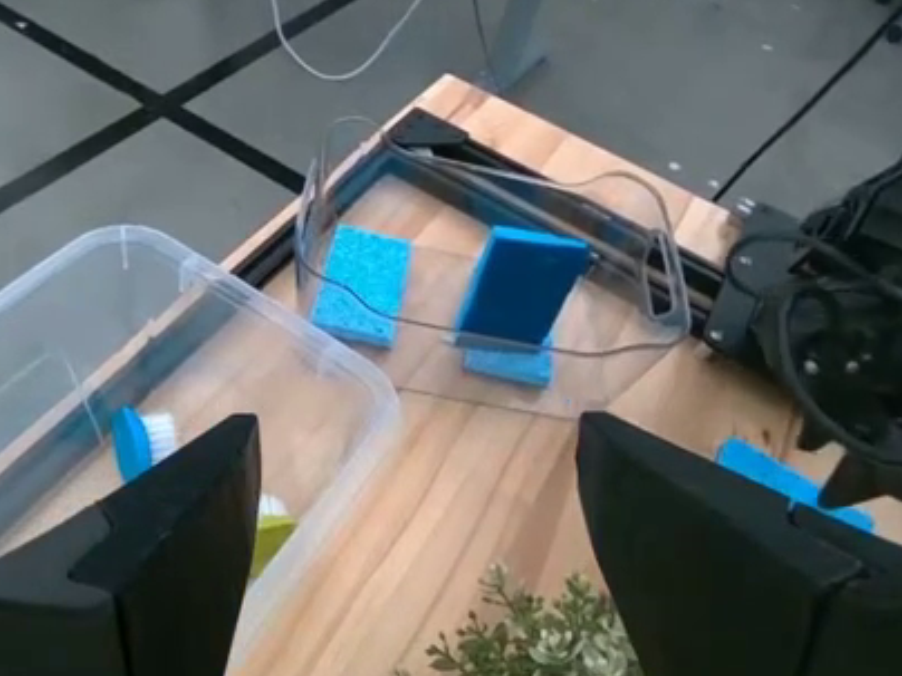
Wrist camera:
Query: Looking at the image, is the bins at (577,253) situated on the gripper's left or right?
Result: Right, judging by the image.
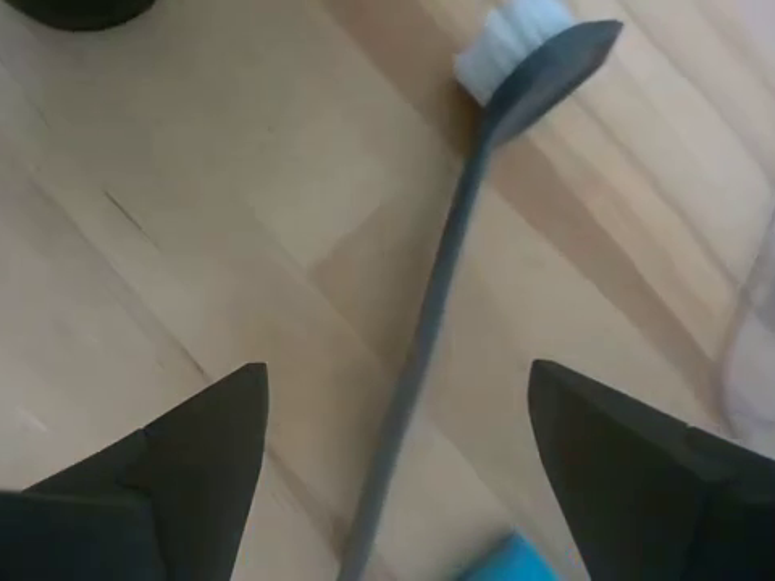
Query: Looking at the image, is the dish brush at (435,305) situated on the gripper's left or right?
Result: Right, judging by the image.
